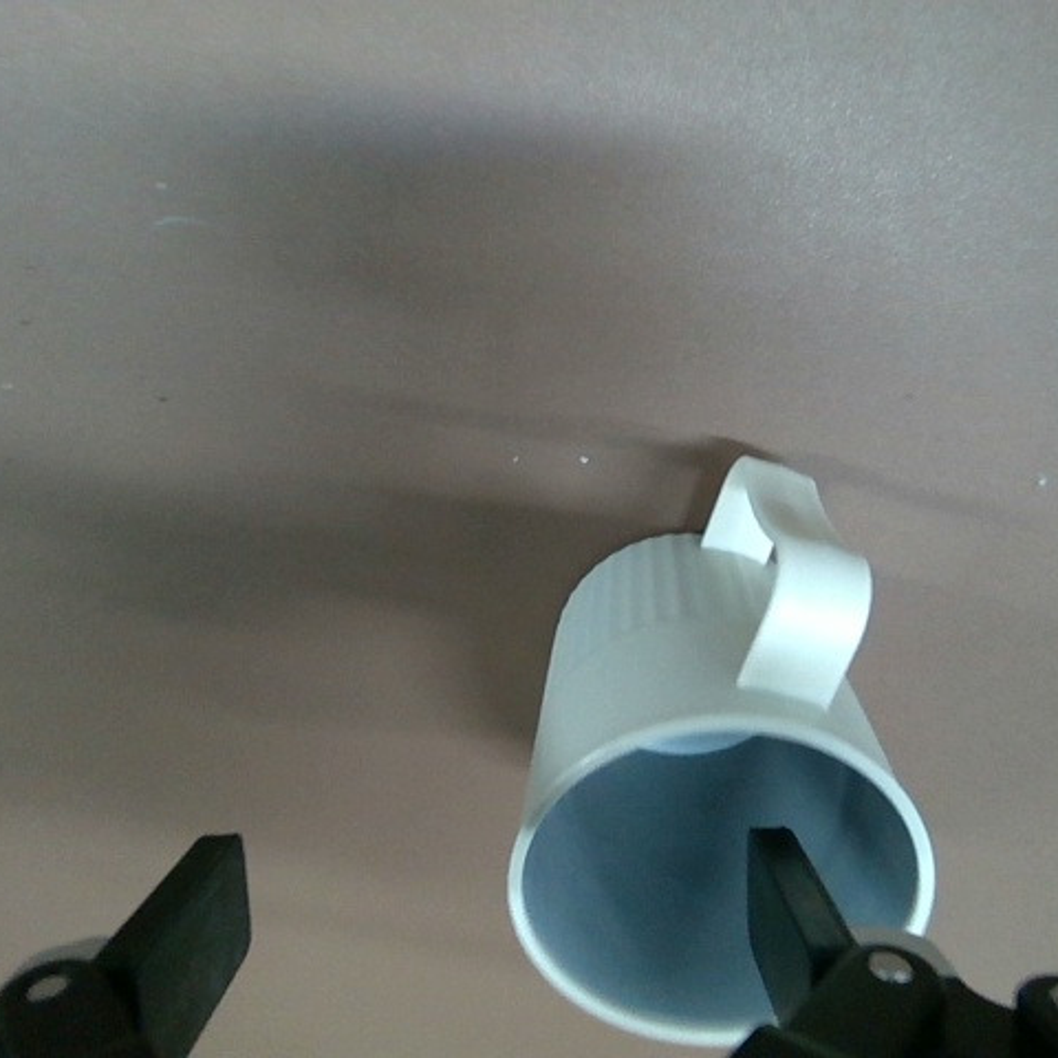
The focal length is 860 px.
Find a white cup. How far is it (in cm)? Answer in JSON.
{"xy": [706, 721], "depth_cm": 15.4}
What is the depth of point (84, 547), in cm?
25.4
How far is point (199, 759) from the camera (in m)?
0.280
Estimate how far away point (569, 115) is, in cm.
20.0
